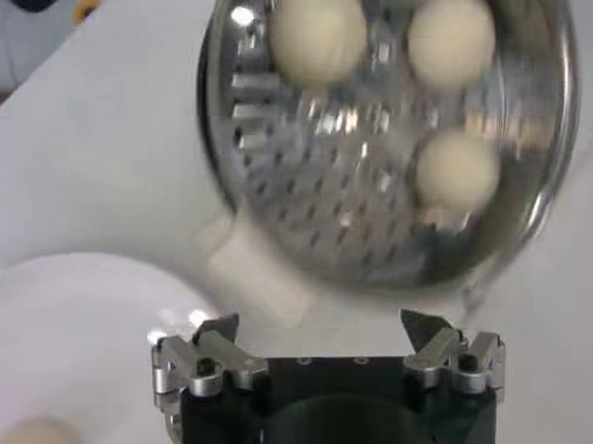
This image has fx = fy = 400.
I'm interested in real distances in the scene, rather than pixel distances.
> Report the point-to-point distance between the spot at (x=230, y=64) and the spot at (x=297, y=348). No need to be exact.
35 cm
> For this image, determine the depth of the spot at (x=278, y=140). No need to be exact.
32 cm
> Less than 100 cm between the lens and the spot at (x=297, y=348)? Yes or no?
yes
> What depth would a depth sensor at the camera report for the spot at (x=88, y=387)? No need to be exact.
43 cm
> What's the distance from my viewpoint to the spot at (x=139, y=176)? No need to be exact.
43 cm
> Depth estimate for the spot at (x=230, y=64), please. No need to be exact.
30 cm
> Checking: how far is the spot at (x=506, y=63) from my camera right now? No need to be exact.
36 cm
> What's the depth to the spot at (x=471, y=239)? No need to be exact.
34 cm
